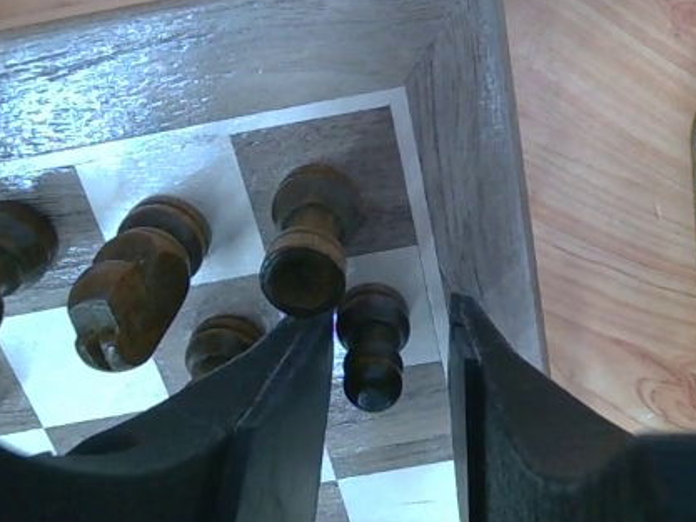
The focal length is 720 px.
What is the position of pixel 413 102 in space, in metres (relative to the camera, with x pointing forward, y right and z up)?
(0.132, 0.012, 0.030)

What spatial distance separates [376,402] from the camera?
132 mm

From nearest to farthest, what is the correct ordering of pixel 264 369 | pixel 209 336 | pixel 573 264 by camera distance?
pixel 264 369, pixel 209 336, pixel 573 264

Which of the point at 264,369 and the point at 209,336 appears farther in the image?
the point at 209,336

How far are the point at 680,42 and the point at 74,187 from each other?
0.13 meters

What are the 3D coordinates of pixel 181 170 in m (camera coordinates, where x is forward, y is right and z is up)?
(0.140, -0.031, 0.017)

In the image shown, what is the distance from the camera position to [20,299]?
0.512 feet

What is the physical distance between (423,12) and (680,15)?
0.06 m

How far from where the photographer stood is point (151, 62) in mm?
130

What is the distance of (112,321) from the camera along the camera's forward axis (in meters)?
0.11

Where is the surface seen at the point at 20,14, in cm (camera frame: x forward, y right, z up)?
(15.1, -6.7, 5.1)

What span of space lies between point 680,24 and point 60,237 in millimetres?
136

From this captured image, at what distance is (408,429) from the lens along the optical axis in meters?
0.17

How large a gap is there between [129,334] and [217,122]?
4.3 centimetres

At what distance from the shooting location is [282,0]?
0.407 ft

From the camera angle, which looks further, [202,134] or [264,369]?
[202,134]

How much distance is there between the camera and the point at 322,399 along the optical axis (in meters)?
0.13

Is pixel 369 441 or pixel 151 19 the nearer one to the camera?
pixel 151 19

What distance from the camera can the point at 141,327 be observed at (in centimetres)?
11.9

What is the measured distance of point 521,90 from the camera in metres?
0.15

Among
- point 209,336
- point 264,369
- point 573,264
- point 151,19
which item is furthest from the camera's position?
point 573,264

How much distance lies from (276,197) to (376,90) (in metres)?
0.03
